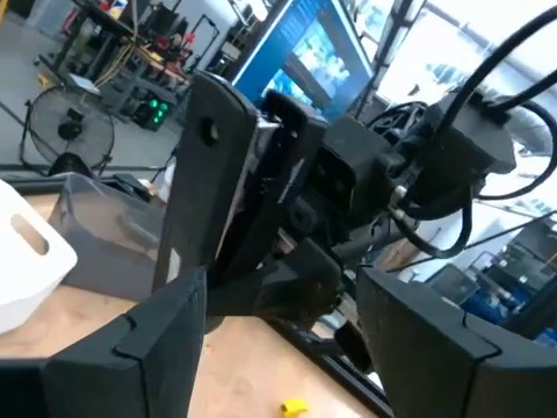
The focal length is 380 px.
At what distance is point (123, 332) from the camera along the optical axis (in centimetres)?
6.4

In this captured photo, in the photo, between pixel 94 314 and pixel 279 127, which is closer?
pixel 279 127

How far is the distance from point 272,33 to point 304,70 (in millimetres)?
238

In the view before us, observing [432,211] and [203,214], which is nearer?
[203,214]

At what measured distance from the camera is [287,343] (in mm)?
686

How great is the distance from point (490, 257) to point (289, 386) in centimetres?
501.4

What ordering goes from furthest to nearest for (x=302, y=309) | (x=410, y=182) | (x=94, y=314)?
(x=94, y=314)
(x=410, y=182)
(x=302, y=309)

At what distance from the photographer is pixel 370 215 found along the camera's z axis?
24.2cm

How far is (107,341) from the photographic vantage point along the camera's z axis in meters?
0.061

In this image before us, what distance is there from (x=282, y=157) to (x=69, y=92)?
2.672 meters

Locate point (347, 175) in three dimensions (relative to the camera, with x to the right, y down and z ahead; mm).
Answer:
(39, -19, 222)

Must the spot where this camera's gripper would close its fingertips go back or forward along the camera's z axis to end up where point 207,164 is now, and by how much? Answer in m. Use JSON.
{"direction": "forward", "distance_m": 0.062}

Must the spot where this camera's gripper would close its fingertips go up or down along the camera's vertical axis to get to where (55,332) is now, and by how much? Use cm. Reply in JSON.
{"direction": "down", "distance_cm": 10.4}

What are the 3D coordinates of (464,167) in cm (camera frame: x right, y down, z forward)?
(11.5, -2.6, 24.5)

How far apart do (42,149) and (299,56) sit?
1.967m

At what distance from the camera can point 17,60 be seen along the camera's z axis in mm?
3663

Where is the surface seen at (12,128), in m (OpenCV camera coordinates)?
(-1.894, -0.575, 2.497)

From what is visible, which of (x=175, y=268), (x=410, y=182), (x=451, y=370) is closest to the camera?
(x=451, y=370)

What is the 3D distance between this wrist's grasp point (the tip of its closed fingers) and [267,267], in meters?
0.110

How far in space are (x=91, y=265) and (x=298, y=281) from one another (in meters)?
0.302

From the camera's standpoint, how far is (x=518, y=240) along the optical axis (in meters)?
4.792

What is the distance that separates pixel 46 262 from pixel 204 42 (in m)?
5.002

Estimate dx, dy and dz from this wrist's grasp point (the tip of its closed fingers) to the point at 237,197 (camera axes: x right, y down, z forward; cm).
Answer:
(-2.0, -2.5, 6.7)

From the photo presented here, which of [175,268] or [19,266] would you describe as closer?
[175,268]

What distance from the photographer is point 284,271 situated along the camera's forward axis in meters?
0.220

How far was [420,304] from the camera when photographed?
0.082m

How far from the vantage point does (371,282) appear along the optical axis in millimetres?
96
